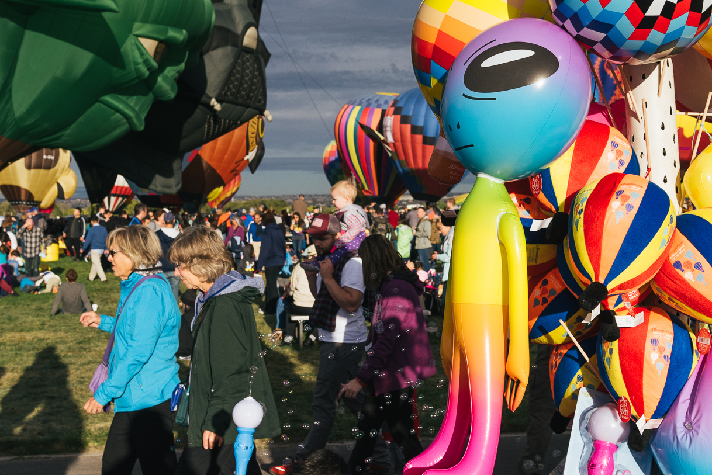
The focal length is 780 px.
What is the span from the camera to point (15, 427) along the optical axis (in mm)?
6380

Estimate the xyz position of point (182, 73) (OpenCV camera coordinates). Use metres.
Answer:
(-3.77, -3.58, 16.93)

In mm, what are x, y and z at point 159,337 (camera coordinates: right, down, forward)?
(-955, 482, 3890)

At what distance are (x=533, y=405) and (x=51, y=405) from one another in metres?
4.43

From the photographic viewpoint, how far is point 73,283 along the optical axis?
39.4 feet

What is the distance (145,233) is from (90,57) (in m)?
9.42

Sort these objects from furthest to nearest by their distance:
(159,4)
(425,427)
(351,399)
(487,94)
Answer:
(159,4)
(425,427)
(351,399)
(487,94)

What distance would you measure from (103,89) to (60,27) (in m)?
1.41

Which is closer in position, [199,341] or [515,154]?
[515,154]

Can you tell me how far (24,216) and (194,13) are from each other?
1558 centimetres

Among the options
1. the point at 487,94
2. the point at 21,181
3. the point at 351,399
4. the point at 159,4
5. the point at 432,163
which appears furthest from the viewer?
the point at 21,181

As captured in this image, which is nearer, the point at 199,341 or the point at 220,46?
the point at 199,341

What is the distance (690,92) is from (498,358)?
1.64m

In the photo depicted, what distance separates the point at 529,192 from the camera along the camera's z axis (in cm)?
276

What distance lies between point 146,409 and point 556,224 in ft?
7.70

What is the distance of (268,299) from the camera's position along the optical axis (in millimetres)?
11460

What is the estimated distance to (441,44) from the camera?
9.00ft

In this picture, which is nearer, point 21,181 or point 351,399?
point 351,399

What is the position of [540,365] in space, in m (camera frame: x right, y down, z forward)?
(1.13, 0.78, 4.82)

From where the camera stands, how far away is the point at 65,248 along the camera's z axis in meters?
25.1

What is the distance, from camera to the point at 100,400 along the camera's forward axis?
3816 millimetres

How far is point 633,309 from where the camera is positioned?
2441mm

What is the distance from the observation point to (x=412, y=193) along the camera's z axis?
2237 centimetres
